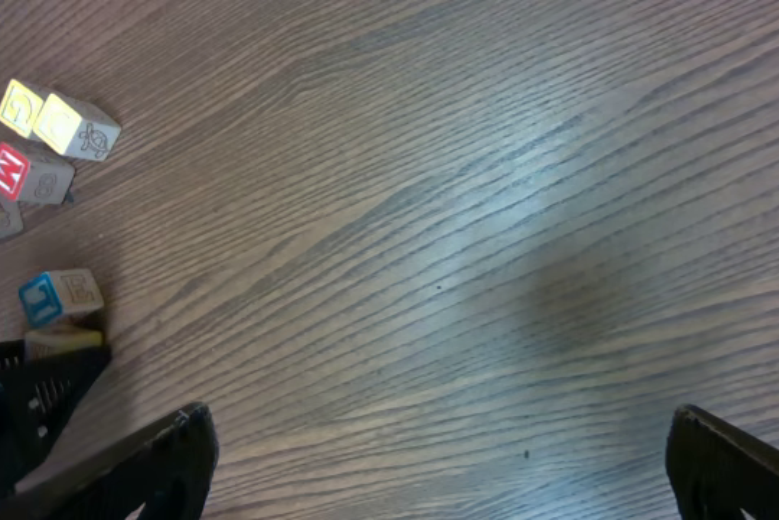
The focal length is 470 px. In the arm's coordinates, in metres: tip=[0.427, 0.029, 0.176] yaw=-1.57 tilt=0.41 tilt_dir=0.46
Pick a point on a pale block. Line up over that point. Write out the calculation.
Pale block: at (59, 295)
Going straight down, the gripper lands at: (499, 300)
Error right in the picture ≈ -0.288 m
Error up in the picture ≈ -0.004 m
Picture right, in the arm's axes = (cos(yaw), sin(yaw)) = (cos(-1.57), sin(-1.57)) = (0.001, -1.000)
Picture up, in the arm's axes = (-sin(yaw), cos(yaw)) = (1.000, 0.001)
Move = error right * picture right + error up * picture up = -0.288 * (0.001, -1.000) + (-0.004) * (1.000, 0.001) = (-0.004, 0.288) m
New position = tip + move = (0.427, 0.029) + (-0.004, 0.288) = (0.423, 0.317) m
Length of the move = sqrt((-0.004)^2 + 0.288^2) = 0.288 m
Lined up before moving (within 0.02 m)? 0.288 >= 0.02, so no
